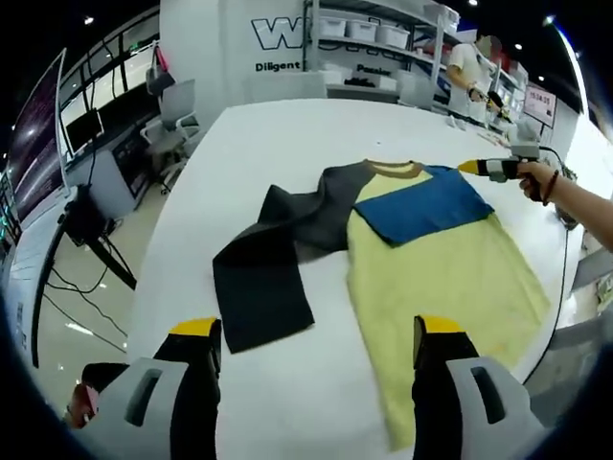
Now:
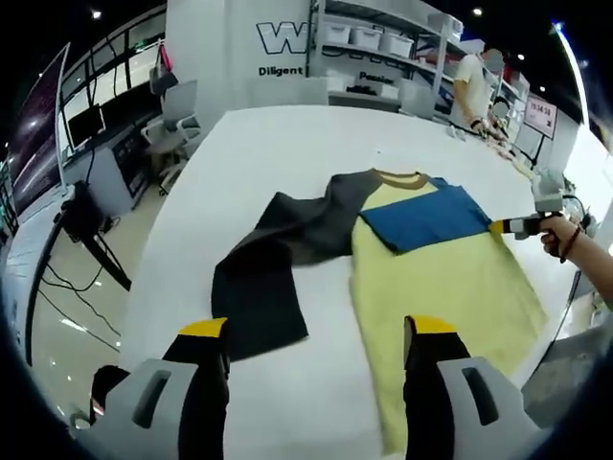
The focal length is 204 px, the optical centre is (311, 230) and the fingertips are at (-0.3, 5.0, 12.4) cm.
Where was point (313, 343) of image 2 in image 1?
[312, 336]
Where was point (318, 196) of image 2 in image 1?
[312, 191]
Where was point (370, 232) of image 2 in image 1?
[365, 225]
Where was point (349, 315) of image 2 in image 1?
[348, 312]
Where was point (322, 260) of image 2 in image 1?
[318, 256]
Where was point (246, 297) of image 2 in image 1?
[247, 291]
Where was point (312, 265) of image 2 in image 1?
[309, 262]
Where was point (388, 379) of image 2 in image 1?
[390, 373]
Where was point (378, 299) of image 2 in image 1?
[377, 294]
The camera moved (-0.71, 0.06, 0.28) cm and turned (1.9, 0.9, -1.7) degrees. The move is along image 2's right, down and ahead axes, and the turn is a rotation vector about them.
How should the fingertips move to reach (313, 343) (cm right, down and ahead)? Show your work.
Match in image 1: (312, 336)
Lens distortion: too large to triangulate
Depth ~ 17.1 cm
Right of the camera ~ 0.2 cm
Down from the camera ~ 10.7 cm
Offset = (right, down, depth) - fingertips = (0.2, 10.7, 17.1) - (-0.3, 5.0, 12.4) = (0.5, 5.7, 4.7) cm
Would closing now pinch that exact spot? no
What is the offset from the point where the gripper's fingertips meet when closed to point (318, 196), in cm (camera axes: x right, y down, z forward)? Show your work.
Match in image 1: (312, 191)
Lens distortion: small
Corrected for the turn = (312, 191) rotated by (-1.9, -0.9, 1.7) degrees = (310, 198)
Shift in x = 310 - 318 = -8 px, too small to triangulate
Depth ~ 32.6 cm
Right of the camera = (x - centre x) * depth / focal length = (318 - 311) * 32.6 / 204 = 1.1 cm
Down from the camera = (y - centre y) * depth / focal length = (196 - 230) * 32.6 / 204 = -5.4 cm
Offset = (right, down, depth) - fingertips = (1.1, -5.4, 32.6) - (-0.3, 5.0, 12.4) = (1.4, -10.4, 20.2) cm
Would closing now pinch that exact spot? no
